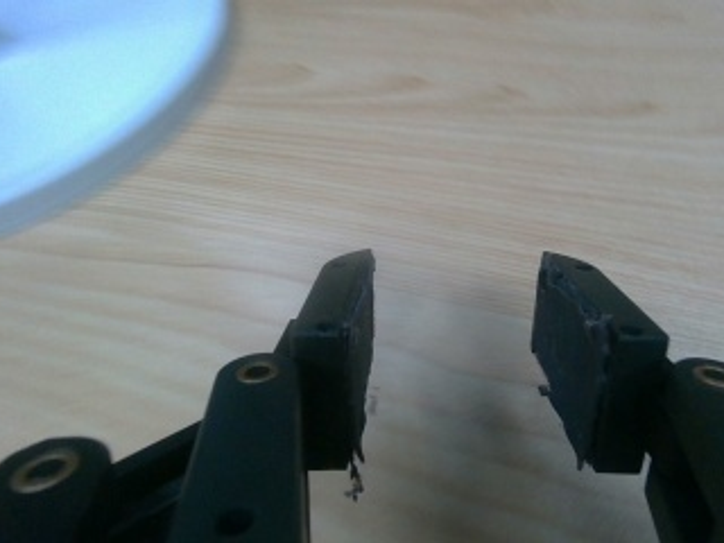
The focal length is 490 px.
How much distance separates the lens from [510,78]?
18.6 cm

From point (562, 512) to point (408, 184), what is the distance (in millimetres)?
106

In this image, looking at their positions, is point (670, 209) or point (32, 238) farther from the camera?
point (32, 238)

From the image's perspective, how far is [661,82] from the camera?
6.77 inches

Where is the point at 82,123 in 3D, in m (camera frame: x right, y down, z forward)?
(-0.103, -0.055, 0.191)

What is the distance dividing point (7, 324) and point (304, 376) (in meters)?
0.128

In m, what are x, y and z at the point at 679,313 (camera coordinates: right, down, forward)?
(0.085, 0.011, 0.124)

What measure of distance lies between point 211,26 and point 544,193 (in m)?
0.157

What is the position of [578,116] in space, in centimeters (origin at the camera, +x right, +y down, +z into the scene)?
(7.7, -5.6, 16.9)

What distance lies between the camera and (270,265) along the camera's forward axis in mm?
154

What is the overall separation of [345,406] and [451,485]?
1.99 inches

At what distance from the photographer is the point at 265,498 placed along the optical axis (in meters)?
0.051

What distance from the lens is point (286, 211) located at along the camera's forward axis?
16.6cm

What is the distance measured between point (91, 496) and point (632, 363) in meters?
0.070

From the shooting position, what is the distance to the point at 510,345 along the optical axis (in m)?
0.128

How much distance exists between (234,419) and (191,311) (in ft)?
0.308

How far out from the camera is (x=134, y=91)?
0.197m

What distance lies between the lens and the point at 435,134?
175mm

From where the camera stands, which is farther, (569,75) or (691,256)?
(569,75)

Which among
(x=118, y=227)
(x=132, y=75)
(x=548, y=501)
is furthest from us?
(x=132, y=75)

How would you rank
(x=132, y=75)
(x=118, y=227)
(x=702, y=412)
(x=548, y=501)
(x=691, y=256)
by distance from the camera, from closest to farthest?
(x=702, y=412) → (x=548, y=501) → (x=691, y=256) → (x=118, y=227) → (x=132, y=75)

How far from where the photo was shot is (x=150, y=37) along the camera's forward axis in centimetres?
21.8

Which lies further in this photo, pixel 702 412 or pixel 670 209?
pixel 670 209
